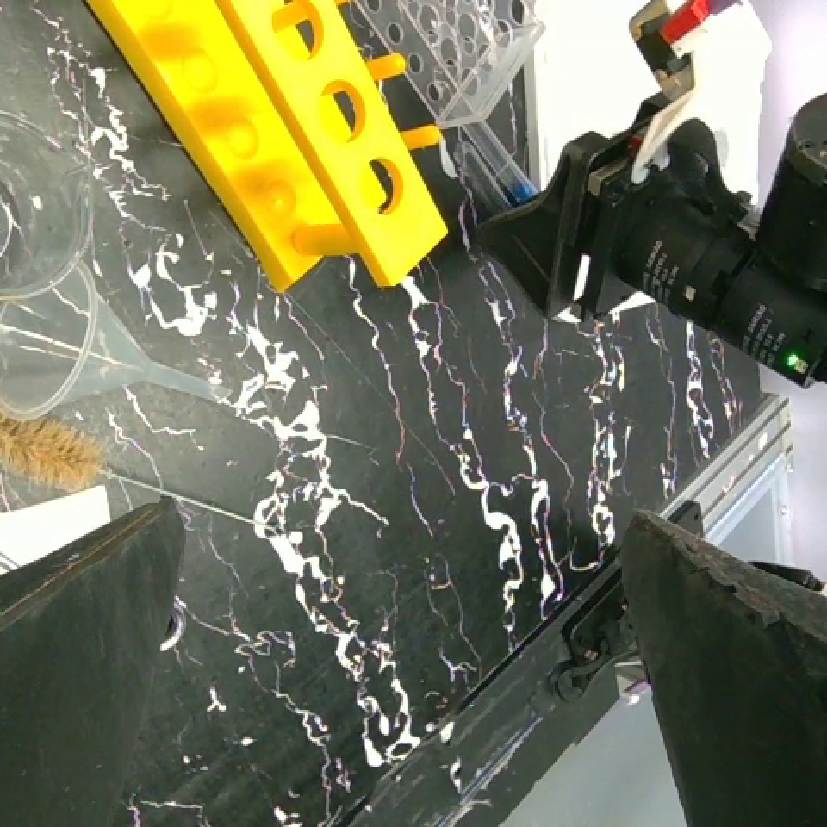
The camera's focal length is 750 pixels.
Would the funnel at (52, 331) be on the left or right hand side of a person looking over the camera's shoulder? -> Left
If this photo were flipped top-to-bottom, on which side would the funnel appear, left or right? -> Left
